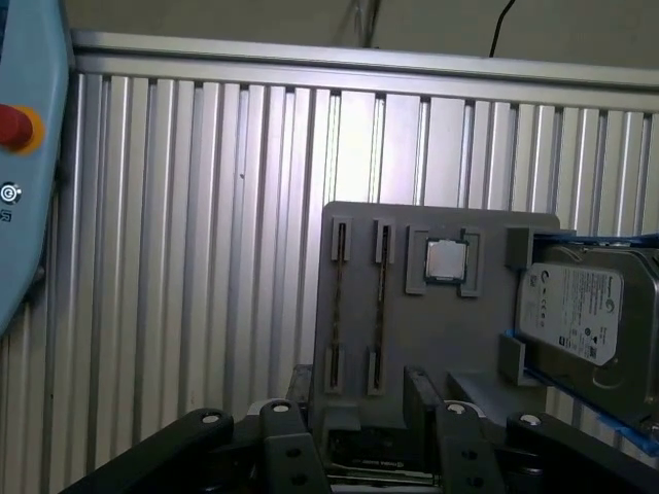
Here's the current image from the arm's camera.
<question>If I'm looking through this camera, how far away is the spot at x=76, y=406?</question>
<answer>36 centimeters or so.</answer>
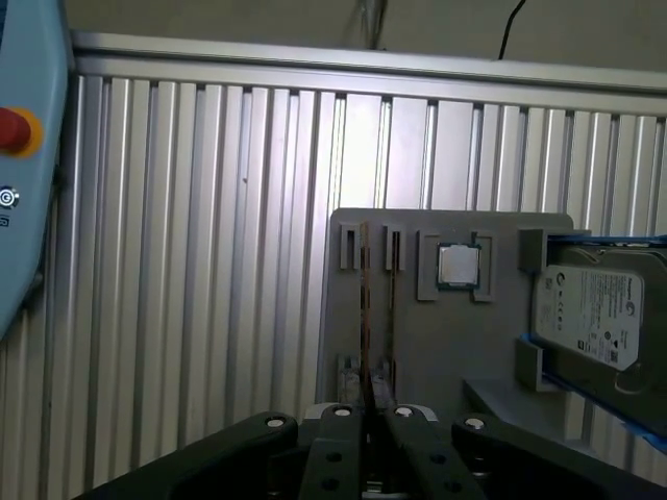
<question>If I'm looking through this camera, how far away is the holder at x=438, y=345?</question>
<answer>35 centimeters or so.</answer>
